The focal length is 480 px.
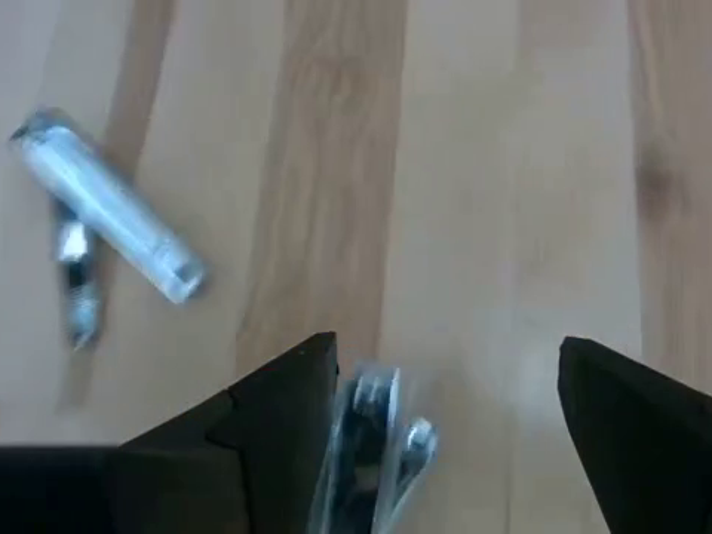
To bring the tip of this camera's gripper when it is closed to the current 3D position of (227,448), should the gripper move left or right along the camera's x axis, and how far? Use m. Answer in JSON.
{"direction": "left", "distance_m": 0.036}

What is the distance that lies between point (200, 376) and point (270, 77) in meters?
0.11

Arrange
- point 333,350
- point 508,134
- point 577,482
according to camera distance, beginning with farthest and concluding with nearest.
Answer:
point 508,134, point 577,482, point 333,350

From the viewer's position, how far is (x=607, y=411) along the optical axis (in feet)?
0.26

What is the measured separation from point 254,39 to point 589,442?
185 millimetres

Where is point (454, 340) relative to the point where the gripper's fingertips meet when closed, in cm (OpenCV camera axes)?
(1.2, 0.5, 5.0)

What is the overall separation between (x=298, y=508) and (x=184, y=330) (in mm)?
98

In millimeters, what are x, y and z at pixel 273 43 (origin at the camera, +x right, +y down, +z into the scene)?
(-32, -88, 195)

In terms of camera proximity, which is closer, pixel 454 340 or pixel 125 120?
pixel 454 340

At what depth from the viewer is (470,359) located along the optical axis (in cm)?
15.6

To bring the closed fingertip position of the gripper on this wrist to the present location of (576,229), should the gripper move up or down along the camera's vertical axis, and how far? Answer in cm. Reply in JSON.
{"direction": "up", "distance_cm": 3.3}

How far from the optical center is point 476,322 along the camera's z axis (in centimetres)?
15.9

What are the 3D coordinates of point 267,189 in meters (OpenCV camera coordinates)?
(-0.031, -0.028, 0.178)

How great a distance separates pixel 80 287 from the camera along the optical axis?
0.561 ft

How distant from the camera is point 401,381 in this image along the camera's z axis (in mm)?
156

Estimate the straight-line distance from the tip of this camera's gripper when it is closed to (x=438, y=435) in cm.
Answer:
5.5

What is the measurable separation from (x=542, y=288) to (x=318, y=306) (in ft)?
0.25

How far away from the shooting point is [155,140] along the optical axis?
0.19m

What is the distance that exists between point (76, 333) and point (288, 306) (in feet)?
0.23

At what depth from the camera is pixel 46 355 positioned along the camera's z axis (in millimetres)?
168

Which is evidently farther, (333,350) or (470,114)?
(470,114)

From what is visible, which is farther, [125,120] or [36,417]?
[125,120]

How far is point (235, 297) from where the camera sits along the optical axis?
0.550ft

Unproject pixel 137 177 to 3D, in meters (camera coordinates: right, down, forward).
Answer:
(-0.079, -0.032, 0.183)

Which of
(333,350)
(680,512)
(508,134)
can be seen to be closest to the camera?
(680,512)

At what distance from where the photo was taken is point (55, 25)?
0.20 m

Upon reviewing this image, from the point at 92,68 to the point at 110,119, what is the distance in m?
0.03
